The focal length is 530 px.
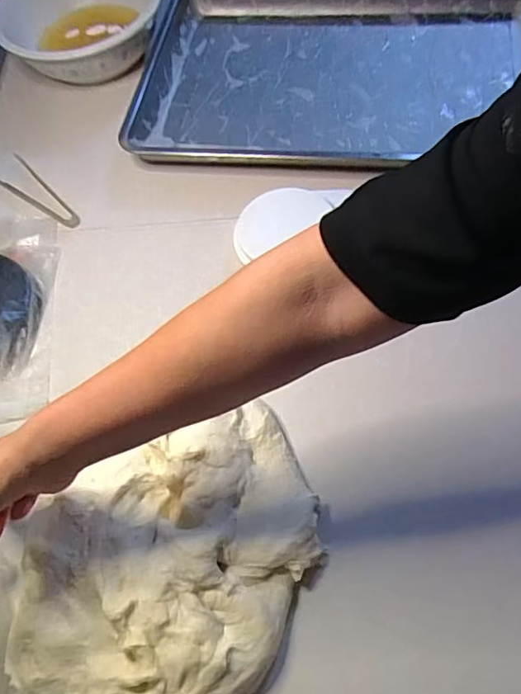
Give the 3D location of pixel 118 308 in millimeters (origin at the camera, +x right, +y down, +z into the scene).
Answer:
(-173, -49, 663)

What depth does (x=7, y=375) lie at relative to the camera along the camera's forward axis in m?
0.639

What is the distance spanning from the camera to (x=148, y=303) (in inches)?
26.05

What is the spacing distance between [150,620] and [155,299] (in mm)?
360

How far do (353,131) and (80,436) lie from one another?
60.0 centimetres

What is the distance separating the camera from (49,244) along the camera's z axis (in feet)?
2.363

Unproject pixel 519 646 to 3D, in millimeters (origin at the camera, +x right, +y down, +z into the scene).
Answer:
(228, 262, 461)

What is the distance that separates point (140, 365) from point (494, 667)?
0.401 m

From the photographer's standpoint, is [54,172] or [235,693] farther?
[54,172]

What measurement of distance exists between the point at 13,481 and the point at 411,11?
0.904m

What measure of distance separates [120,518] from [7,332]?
0.281 metres

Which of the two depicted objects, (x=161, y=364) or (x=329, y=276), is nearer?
(x=329, y=276)

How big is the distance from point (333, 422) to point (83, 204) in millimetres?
465

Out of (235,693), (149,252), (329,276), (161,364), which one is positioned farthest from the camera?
(149,252)

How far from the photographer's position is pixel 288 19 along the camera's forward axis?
909mm

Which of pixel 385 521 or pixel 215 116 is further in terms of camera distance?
pixel 215 116

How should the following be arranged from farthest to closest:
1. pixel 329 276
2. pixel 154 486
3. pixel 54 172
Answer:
1. pixel 54 172
2. pixel 154 486
3. pixel 329 276

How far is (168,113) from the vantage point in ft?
2.659

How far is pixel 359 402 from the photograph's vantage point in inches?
22.16

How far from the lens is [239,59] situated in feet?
2.827

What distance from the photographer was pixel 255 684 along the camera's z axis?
454 millimetres

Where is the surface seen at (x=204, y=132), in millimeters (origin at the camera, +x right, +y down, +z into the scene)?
(-83, -324, 792)

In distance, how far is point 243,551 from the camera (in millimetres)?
474
